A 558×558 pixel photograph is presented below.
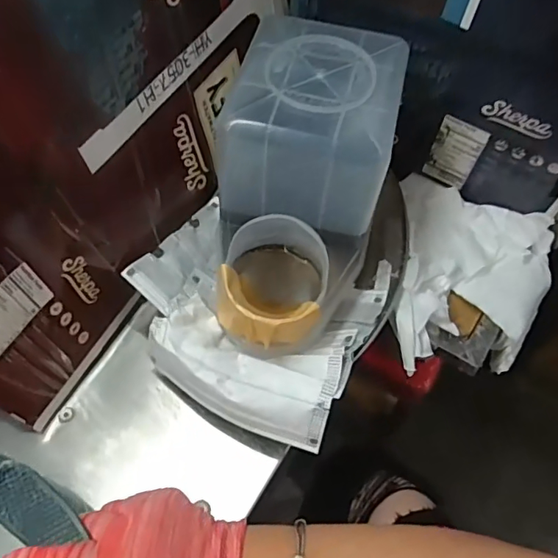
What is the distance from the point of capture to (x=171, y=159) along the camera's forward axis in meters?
0.464

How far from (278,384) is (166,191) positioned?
0.210 m

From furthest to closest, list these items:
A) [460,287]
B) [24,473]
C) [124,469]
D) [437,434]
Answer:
[437,434] > [124,469] > [460,287] > [24,473]

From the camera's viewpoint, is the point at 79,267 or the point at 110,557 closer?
the point at 110,557

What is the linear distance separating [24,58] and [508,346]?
456 millimetres

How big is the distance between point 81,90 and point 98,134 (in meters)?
0.034

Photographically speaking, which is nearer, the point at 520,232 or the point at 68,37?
the point at 68,37

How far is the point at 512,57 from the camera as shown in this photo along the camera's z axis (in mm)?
408

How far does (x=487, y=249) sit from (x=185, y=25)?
34.8cm

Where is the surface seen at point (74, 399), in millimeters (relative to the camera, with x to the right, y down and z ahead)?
(-184, 108, 450)

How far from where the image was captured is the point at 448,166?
52.3cm

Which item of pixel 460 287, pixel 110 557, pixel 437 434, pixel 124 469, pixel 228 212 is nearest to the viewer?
pixel 110 557

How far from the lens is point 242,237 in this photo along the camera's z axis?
0.418 m

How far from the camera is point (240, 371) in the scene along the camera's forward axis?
16.37 inches

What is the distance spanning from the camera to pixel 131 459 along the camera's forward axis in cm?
62.6

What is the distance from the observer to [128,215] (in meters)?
0.442

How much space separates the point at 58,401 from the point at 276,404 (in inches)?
7.69

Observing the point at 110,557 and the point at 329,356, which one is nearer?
the point at 110,557

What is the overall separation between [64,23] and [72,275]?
0.181 m

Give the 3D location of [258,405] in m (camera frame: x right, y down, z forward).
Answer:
(-0.016, 0.100, 0.397)

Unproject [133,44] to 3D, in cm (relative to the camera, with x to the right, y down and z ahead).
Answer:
(-10.8, -17.4, 37.6)

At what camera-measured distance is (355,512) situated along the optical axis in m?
0.549

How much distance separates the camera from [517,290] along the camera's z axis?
1.579ft
